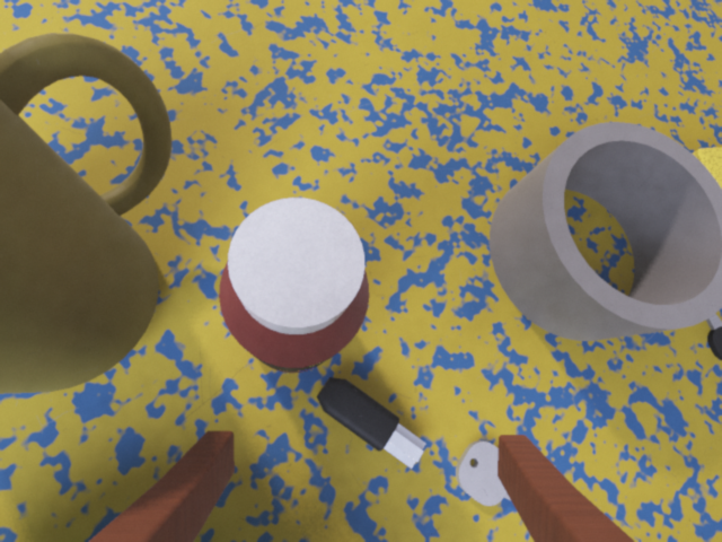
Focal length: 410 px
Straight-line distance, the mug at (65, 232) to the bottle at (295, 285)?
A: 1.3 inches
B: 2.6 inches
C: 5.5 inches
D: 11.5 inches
B
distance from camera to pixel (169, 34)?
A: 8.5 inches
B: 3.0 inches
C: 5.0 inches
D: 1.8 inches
A
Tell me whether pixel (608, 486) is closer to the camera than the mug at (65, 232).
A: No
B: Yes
A
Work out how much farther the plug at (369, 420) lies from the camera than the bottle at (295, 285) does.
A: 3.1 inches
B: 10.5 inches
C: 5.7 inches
A
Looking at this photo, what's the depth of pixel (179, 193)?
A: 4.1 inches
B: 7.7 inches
B
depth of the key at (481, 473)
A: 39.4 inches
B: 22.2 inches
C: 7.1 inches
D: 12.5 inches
C
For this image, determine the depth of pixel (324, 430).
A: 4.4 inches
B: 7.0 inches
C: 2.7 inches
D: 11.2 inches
B
